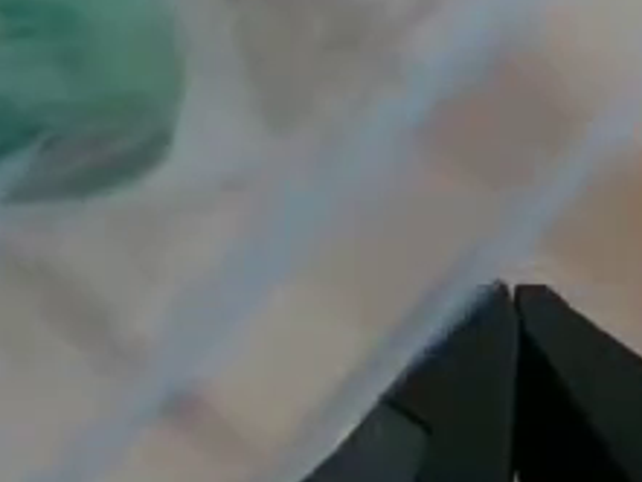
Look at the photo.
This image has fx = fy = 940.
camera depth of pixel column 248, row 65: 206 millimeters
camera depth of pixel column 387, row 7: 198 millimeters
camera depth of pixel column 506, row 402: 75 millimeters
camera depth of pixel column 347, row 349: 215 millimeters
camera depth of pixel column 193, row 367: 223 millimeters
